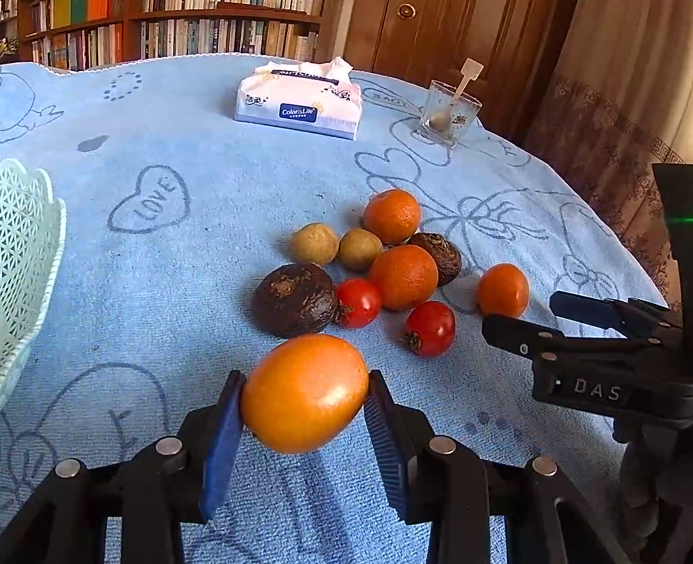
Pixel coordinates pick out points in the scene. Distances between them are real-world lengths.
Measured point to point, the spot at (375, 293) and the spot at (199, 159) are 19.1cm apart.
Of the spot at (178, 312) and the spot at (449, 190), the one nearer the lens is the spot at (178, 312).
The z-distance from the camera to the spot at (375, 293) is 18.1cm.
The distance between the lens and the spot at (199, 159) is 26.0cm.
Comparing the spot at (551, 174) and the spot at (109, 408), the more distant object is the spot at (551, 174).
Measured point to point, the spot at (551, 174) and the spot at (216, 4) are 127.1cm apart.
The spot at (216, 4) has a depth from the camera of 93.4cm.
